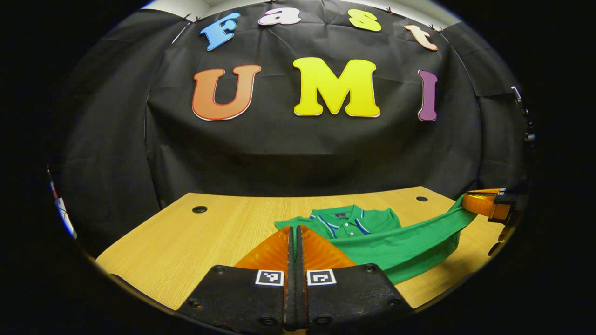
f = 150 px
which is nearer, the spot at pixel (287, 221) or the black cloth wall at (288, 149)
the spot at pixel (287, 221)

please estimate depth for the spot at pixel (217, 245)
approximately 28.2 cm

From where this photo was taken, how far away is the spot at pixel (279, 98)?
approximately 52.0 cm

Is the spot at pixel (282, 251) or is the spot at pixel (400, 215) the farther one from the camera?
the spot at pixel (400, 215)

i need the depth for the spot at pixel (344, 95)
approximately 49.8 cm

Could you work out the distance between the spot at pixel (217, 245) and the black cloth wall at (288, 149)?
approximately 43.6 cm

